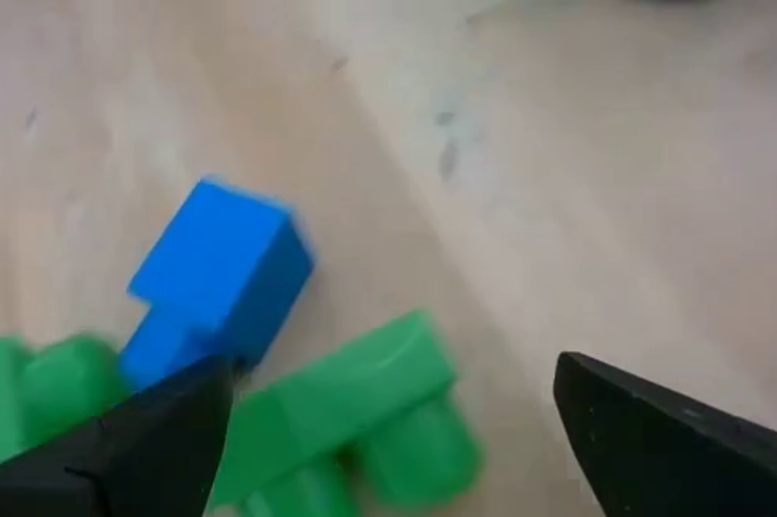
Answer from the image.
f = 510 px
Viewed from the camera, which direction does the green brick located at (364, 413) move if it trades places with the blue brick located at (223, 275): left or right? left
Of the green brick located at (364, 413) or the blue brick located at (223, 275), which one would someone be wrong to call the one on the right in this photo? the blue brick
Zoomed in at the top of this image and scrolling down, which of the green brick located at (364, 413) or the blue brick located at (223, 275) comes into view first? the blue brick
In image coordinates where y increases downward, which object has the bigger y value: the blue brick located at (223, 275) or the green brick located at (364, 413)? the green brick
